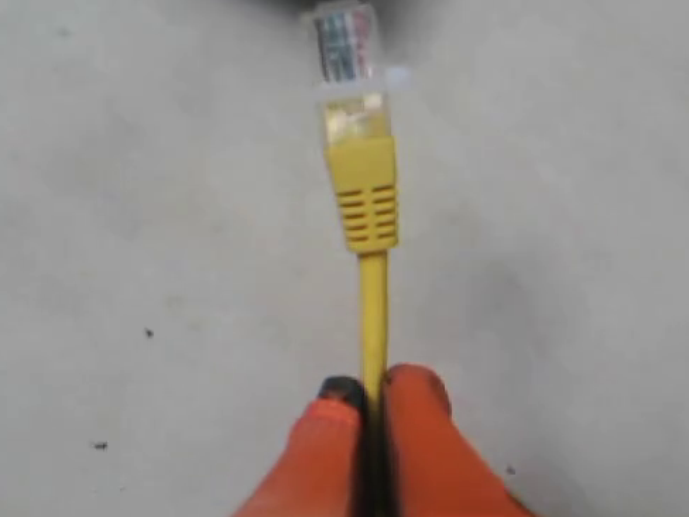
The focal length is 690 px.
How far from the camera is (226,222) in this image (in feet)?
0.59

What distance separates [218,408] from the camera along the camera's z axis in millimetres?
186

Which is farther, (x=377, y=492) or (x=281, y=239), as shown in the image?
(x=281, y=239)

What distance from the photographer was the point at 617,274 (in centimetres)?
18.3

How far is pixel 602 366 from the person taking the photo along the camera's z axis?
7.30 inches

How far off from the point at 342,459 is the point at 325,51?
61mm

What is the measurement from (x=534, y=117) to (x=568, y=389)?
7.3 centimetres

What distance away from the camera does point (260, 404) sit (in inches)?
7.33

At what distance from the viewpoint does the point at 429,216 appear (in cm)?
18.1

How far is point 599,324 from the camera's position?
184 millimetres

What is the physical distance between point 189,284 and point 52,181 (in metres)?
0.04

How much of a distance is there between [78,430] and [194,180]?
0.237ft

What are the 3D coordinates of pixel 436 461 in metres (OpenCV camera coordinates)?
(0.012, 0.025, 0.087)

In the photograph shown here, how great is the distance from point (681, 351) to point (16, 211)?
0.580 feet

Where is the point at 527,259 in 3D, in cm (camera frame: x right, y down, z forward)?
(4.8, 0.0, 18.2)

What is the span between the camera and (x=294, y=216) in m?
0.18

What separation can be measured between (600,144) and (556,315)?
0.05m

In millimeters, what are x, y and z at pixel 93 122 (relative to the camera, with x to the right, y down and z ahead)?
(-63, -34, 177)

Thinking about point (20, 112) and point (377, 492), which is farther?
point (20, 112)

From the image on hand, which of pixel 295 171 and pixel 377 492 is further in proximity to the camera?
pixel 295 171

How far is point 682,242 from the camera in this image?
0.18 metres
